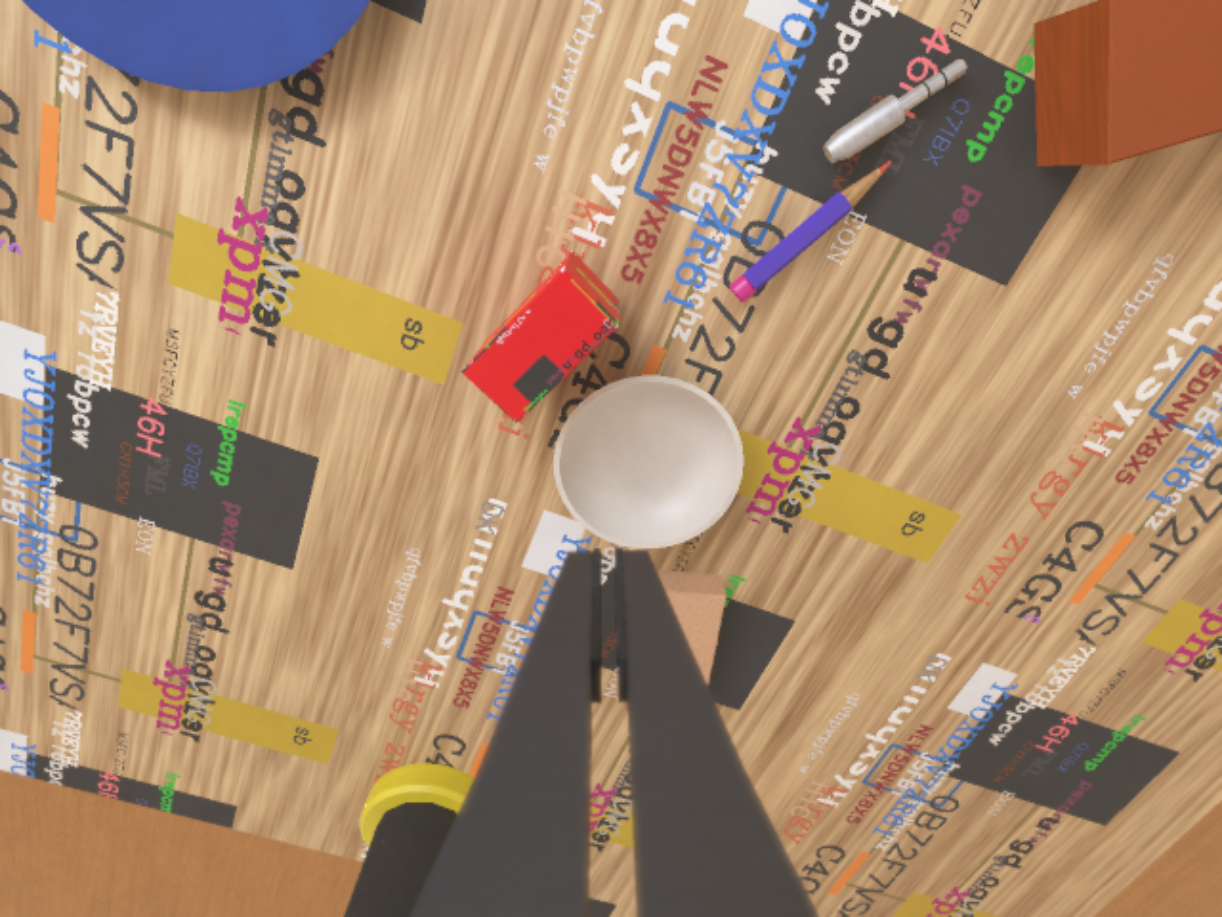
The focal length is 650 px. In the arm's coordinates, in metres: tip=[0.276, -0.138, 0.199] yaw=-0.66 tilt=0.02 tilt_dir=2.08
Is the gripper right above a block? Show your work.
Block: pixel (1127, 79)
Where the gripper would land: (612, 325)
Gap right in the picture: about 0.190 m
Gap up in the picture: about 0.098 m
Picture right, in the arm's axes = (cos(yaw), sin(yaw)) = (cos(-0.66), sin(-0.66)) = (0.790, -0.613)
Picture up, in the arm's axes = (-sin(yaw), cos(yaw)) = (0.613, 0.790)
Move = gap right * picture right + gap up * picture up = 0.190 * (0.790, -0.613) + 0.098 * (0.613, 0.790) = (0.210, -0.039) m
Target = tip + move = (0.276, -0.138) + (0.210, -0.039) = (0.486, -0.177) m
Length of the move = sqrt(0.210^2 + (-0.039)^2) = 0.214 m
Lined up (within 0.02 m)? 0.214 >= 0.02, so no
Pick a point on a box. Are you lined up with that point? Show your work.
Box: pixel (545, 339)
Where the gripper would land: (612, 325)
Gap right in the picture: about -0.028 m
Gap up in the picture: about 0.008 m (measured in the arm's xy plane; from this camera angle, the point appears below the landing spot)
Picture right, in the arm's axes = (cos(yaw), sin(yaw)) = (cos(-0.66), sin(-0.66)) = (0.790, -0.613)
Picture up, in the arm's axes = (-sin(yaw), cos(yaw)) = (0.613, 0.790)
Move = gap right * picture right + gap up * picture up = -0.028 * (0.790, -0.613) + 0.008 * (0.613, 0.790) = (-0.017, 0.023) m
Target = tip + move = (0.276, -0.138) + (-0.017, 0.023) = (0.259, -0.115) m
Length of the move = sqrt((-0.017)^2 + 0.023^2) = 0.029 m
Lined up (within 0.02 m)? 0.029 >= 0.02, so no
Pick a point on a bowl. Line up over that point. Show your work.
Bowl: pixel (648, 461)
Where the gripper would land: (612, 325)
Gap right in the picture: about 0.018 m
Gap up in the picture: about -0.072 m
Picture right, in the arm's axes = (cos(yaw), sin(yaw)) = (cos(-0.66), sin(-0.66)) = (0.790, -0.613)
Picture up, in the arm's axes = (-sin(yaw), cos(yaw)) = (0.613, 0.790)
Move = gap right * picture right + gap up * picture up = 0.018 * (0.790, -0.613) + (-0.072) * (0.613, 0.790) = (-0.030, -0.068) m
Target = tip + move = (0.276, -0.138) + (-0.030, -0.068) = (0.246, -0.206) m
Length of the move = sqrt((-0.030)^2 + (-0.068)^2) = 0.074 m
Lined up already (within 0.02 m)? 0.074 >= 0.02, so no
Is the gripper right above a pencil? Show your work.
Pencil: pixel (802, 237)
Where the gripper would land: (612, 325)
Gap right in the picture: about 0.087 m
Gap up in the picture: about 0.041 m
Picture right, in the arm's axes = (cos(yaw), sin(yaw)) = (cos(-0.66), sin(-0.66)) = (0.790, -0.613)
Picture up, in the arm's axes = (-sin(yaw), cos(yaw)) = (0.613, 0.790)
Move = gap right * picture right + gap up * picture up = 0.087 * (0.790, -0.613) + 0.041 * (0.613, 0.790) = (0.094, -0.021) m
Target = tip + move = (0.276, -0.138) + (0.094, -0.021) = (0.370, -0.159) m
Length of the move = sqrt(0.094^2 + (-0.021)^2) = 0.096 m
Lined up (within 0.02 m)? 0.096 >= 0.02, so no
